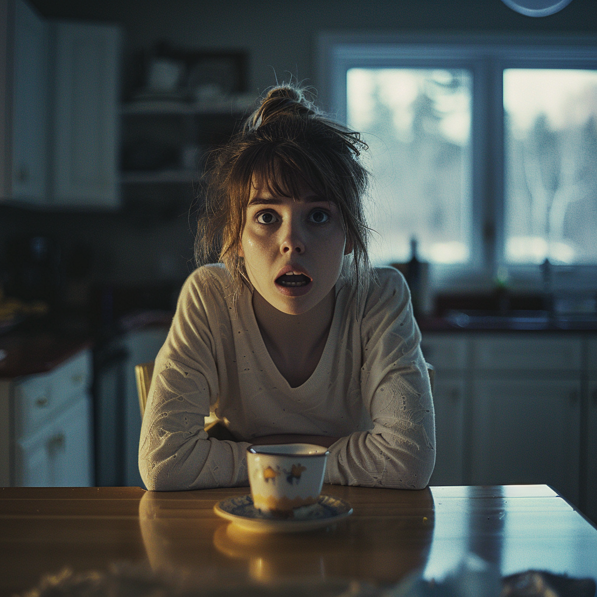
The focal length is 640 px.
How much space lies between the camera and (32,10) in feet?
9.64

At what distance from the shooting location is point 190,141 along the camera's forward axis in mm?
3416

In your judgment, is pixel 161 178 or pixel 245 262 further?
pixel 161 178

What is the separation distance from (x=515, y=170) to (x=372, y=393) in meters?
2.84

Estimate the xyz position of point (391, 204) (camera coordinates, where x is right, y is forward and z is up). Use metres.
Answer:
(0.52, 3.56, 0.52)

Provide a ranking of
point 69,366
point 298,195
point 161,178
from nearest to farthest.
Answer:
point 298,195 < point 69,366 < point 161,178

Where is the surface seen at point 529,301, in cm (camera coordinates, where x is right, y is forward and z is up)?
(126, 347, -2)

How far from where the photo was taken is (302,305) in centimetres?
100

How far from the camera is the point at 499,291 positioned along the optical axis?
3.41 meters

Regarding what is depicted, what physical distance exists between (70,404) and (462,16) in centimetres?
289

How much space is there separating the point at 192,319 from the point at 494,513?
1.95 ft

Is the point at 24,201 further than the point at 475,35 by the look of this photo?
No

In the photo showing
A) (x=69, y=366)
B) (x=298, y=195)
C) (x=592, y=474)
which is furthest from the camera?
(x=592, y=474)

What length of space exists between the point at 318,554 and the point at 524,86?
11.5 ft

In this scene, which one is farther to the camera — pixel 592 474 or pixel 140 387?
pixel 592 474

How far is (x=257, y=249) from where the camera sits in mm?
1013

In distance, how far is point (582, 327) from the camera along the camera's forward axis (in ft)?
8.95

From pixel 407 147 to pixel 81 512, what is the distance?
10.3 ft

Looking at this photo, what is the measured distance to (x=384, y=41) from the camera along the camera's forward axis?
348 centimetres

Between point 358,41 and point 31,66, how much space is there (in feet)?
5.54

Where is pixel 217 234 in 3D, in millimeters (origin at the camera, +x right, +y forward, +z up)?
(-155, 1211, 122)

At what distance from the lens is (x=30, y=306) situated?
2.60 meters

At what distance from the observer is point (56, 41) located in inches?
125
